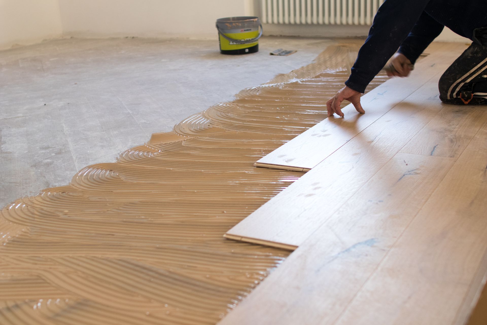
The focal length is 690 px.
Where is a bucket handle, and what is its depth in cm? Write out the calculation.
Location: (240, 40)
Opposite edges: (218, 33), (260, 37)
Span in pixels = √((260 - 218)² + (37 - 33)²) = 42 px
True span ≈ 28.2 cm
Distance = focal length × true span / span in pixels = 690 × 28.2 / 42 = 463.3 cm
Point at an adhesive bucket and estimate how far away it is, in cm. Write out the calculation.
Location: (239, 34)
Opposite edges: (219, 36), (261, 33)
Span in pixels = √((261 - 219)² + (36 - 33)²) = 42 px
True span ≈ 28.8 cm
Distance = focal length × true span / span in pixels = 690 × 28.8 / 42 = 473.1 cm
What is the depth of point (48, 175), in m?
2.48
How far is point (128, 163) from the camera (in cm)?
254.1
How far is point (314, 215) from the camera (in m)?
2.05
